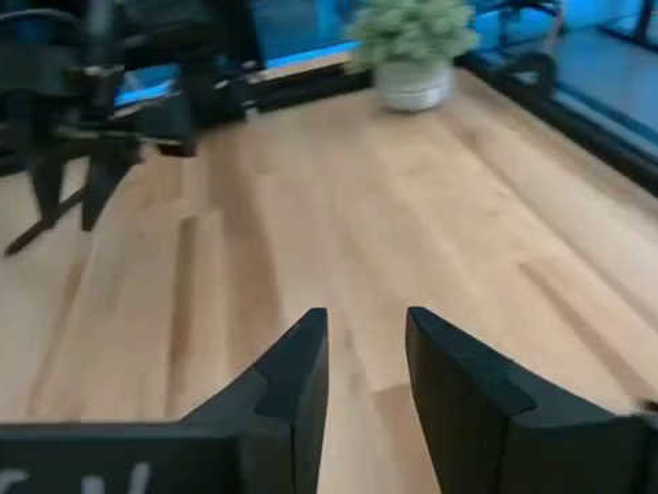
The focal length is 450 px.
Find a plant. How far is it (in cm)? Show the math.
Pixel: (411, 32)
Edge pixels: (348, 35), (476, 35)
Apparent size = 476 - 348 = 128 px
Actual size ≈ 14.2 cm
Depth = focal length × actual size / apparent size = 450 × 14.2 / 128 = 49.9 cm
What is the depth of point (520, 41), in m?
2.894
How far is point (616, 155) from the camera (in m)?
0.395
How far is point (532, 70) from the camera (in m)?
0.543
